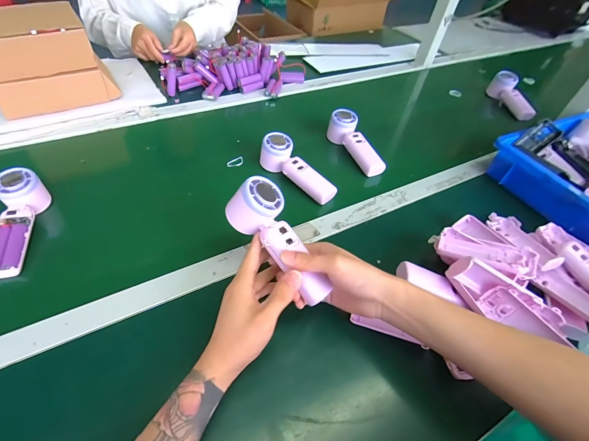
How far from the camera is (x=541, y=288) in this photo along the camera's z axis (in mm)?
456

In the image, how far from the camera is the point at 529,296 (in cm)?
38.9

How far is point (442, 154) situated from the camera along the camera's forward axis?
1.202 metres

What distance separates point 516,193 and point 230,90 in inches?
26.05

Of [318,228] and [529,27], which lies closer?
[318,228]

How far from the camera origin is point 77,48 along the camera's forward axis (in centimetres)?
57.9

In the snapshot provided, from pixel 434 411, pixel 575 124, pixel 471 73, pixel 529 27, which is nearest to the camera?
pixel 434 411

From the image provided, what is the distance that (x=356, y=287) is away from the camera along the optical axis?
33.7 cm

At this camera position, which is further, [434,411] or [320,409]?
[434,411]

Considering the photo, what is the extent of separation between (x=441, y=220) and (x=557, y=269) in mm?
168

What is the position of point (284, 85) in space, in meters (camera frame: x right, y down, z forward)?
(-0.030, -0.355, 0.812)

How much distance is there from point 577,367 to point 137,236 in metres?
0.968

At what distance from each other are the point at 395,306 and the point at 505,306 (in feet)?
0.579

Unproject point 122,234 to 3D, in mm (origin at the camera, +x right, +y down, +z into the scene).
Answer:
(-515, 42, 892)

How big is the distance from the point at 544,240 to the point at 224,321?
494 mm

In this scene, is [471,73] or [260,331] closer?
[260,331]

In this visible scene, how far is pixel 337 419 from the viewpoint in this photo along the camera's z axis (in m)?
0.332

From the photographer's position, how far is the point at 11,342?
332 mm

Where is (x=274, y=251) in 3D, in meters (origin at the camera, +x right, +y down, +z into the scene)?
(-0.024, 0.037, 0.360)

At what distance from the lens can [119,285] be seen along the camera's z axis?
897 millimetres

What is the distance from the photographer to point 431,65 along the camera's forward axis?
3.284ft

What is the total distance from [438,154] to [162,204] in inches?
40.16

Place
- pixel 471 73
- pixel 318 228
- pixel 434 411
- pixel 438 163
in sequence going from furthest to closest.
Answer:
pixel 438 163 → pixel 471 73 → pixel 318 228 → pixel 434 411
